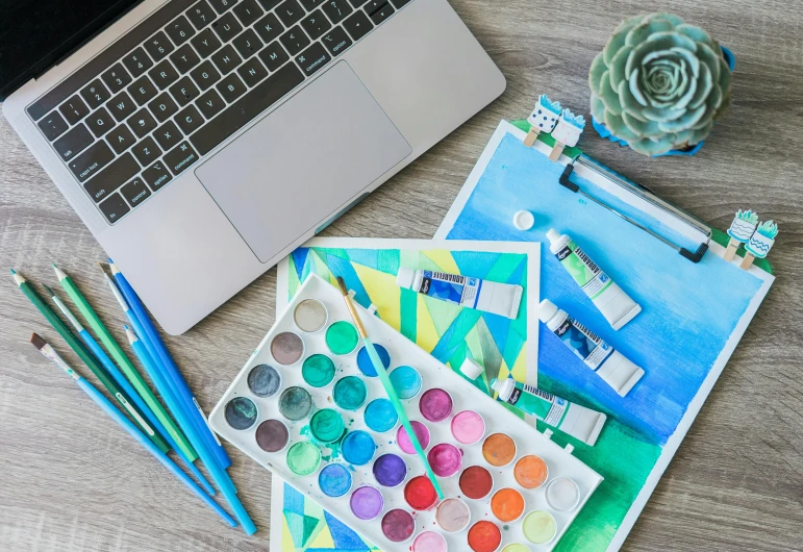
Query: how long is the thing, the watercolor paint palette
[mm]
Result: 265 millimeters
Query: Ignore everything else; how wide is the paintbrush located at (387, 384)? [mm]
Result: 6 millimeters
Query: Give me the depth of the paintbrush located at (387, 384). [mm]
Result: 664 millimeters
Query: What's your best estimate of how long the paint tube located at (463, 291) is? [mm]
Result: 93 millimeters
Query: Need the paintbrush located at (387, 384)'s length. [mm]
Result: 178 millimeters
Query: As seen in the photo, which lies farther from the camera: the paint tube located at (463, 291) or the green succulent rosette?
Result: the paint tube
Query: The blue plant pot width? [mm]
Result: 101 millimeters
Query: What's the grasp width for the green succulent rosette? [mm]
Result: 88 millimeters
